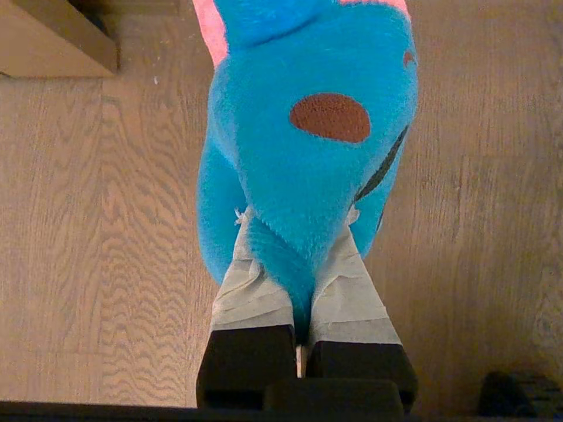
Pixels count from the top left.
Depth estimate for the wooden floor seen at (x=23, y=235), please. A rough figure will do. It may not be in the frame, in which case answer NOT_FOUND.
22 in

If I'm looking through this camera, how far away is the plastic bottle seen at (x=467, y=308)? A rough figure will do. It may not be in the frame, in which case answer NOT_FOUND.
NOT_FOUND

